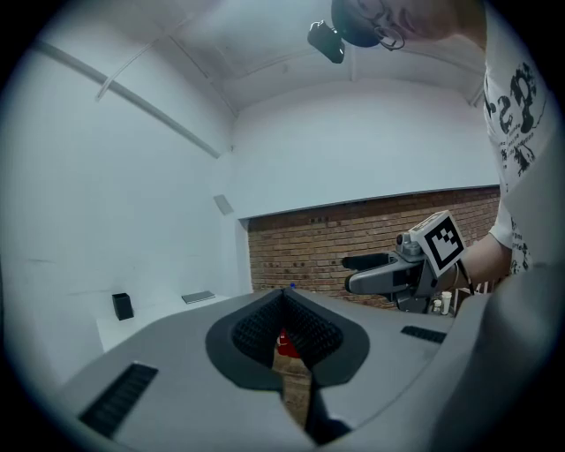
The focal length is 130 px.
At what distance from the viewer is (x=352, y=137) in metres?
1.221

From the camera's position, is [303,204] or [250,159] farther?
[250,159]

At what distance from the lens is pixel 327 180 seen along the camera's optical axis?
1258 millimetres

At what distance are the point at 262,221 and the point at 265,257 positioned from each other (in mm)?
434

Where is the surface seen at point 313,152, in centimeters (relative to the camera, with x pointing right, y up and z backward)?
(32.3, 78.2, -132.7)

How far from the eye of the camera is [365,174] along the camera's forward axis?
3.800 feet

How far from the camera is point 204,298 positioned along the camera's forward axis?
0.864m

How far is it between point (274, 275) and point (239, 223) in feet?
2.411

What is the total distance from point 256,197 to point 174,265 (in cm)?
102.4

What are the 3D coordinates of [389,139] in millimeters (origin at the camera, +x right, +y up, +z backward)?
(1166, 932, -1095)

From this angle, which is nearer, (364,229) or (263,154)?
(364,229)

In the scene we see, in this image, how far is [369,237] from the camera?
3.984ft

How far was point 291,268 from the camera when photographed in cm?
141.5

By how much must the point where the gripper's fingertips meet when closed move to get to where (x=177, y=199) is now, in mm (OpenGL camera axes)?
(-929, 262, -848)

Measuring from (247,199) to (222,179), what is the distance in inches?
14.79

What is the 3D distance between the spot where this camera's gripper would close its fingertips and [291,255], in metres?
1.361

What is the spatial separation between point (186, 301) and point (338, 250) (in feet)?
4.611

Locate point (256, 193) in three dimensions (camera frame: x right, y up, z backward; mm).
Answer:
(-307, 339, -1446)

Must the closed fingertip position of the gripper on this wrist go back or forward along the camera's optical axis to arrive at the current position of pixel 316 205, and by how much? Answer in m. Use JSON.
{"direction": "forward", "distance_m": 1.142}

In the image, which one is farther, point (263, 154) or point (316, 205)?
point (263, 154)

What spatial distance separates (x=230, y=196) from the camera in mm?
1458

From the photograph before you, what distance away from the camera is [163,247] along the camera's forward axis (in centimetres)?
80.1

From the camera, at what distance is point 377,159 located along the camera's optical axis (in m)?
1.130

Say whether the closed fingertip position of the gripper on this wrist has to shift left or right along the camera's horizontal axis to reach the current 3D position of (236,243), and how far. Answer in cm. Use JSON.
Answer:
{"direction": "left", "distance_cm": 54.2}

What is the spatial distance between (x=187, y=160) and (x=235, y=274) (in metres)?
1.294
